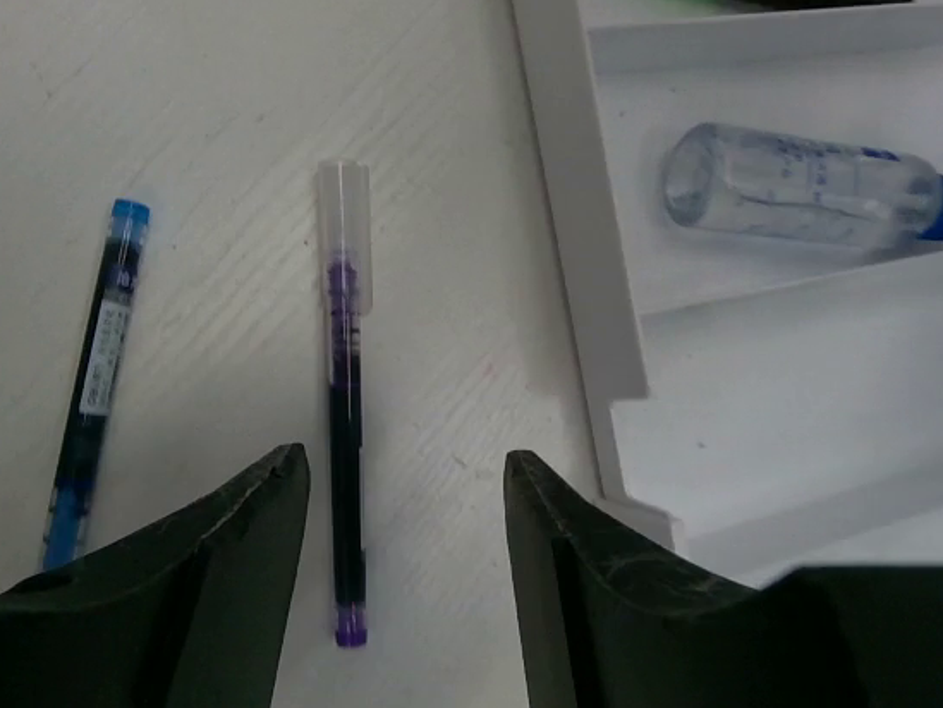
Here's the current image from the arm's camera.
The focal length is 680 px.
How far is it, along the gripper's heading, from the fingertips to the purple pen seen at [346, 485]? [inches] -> Roughly 0.8 inches.
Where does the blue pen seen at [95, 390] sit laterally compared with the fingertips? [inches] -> 3.2 inches left.
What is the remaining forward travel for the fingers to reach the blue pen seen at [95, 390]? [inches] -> Roughly 1.1 inches.
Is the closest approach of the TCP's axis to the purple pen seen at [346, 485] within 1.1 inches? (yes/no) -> No.
